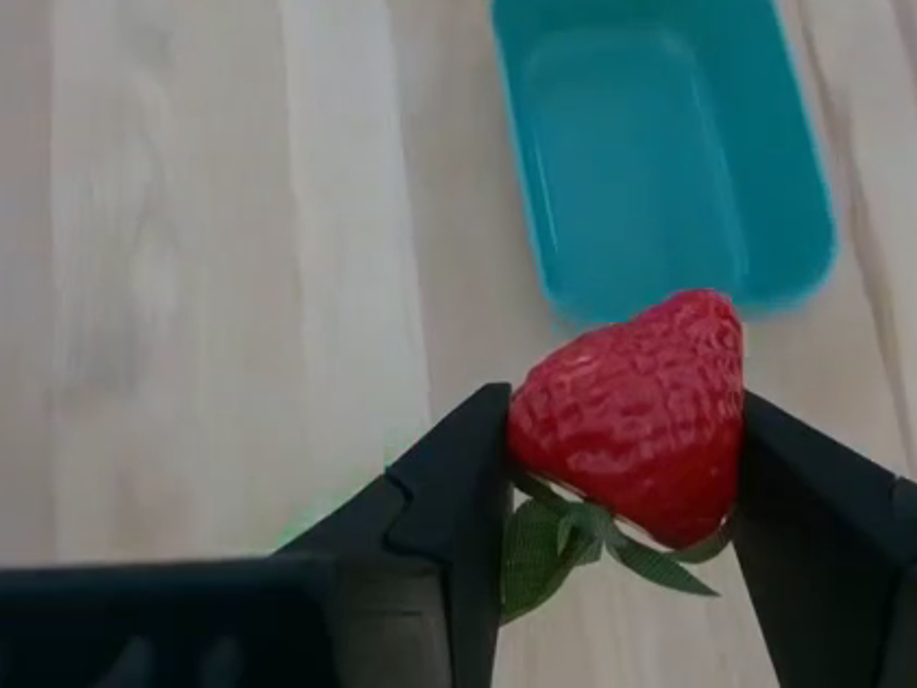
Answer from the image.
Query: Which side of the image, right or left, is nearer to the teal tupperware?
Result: right
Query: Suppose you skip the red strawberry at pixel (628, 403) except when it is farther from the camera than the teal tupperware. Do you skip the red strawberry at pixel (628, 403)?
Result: yes
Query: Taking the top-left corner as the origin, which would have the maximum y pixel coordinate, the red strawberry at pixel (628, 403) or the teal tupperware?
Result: the red strawberry
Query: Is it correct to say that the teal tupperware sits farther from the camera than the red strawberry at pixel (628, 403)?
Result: yes
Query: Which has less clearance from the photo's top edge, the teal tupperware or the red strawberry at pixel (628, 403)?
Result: the teal tupperware
